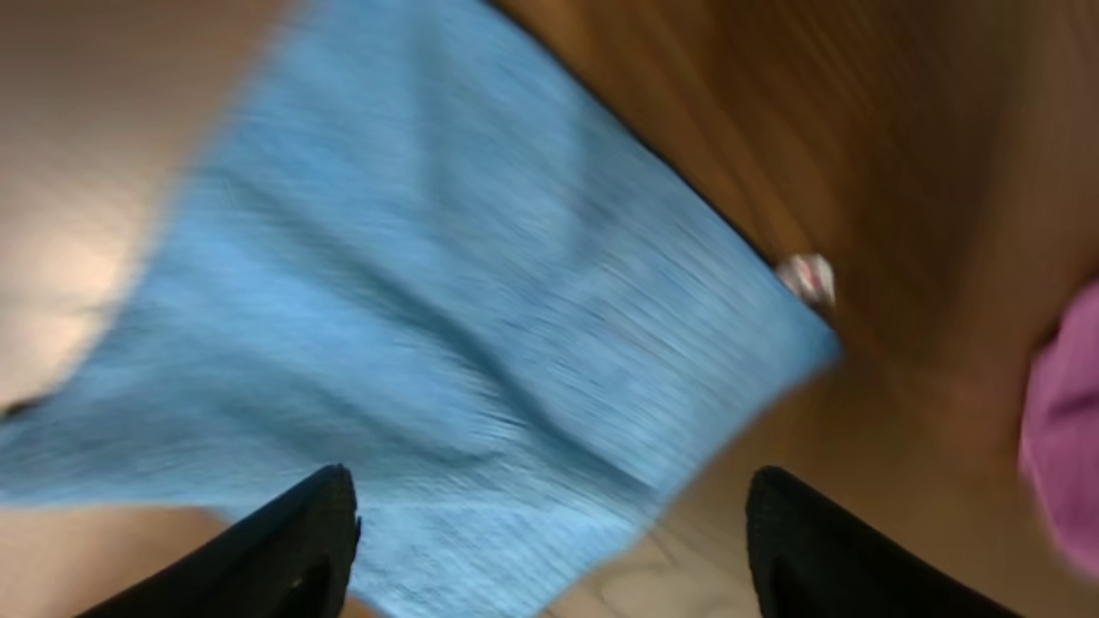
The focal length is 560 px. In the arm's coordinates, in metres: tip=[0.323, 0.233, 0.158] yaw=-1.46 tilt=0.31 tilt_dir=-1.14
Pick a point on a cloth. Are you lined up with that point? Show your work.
Cloth: at (452, 306)
Where the gripper would land: (437, 266)
Offset right in the picture ≈ 0.006 m
Offset up in the picture ≈ -0.019 m
Picture right, in the arm's axes = (cos(yaw), sin(yaw)) = (cos(-1.46), sin(-1.46)) = (0.111, -0.994)
Picture up, in the arm's axes = (-sin(yaw), cos(yaw)) = (0.994, 0.111)
Move = offset right * picture right + offset up * picture up = 0.006 * (0.111, -0.994) + (-0.019) * (0.994, 0.111) = (-0.018, -0.008) m
Goal = tip + move = (0.323, 0.233) + (-0.018, -0.008) = (0.305, 0.225) m
Length of the move = sqrt((-0.018)^2 + (-0.008)^2) = 0.01970 m
Lined up (within 0.02 m)? 0.01970 < 0.02, so yes
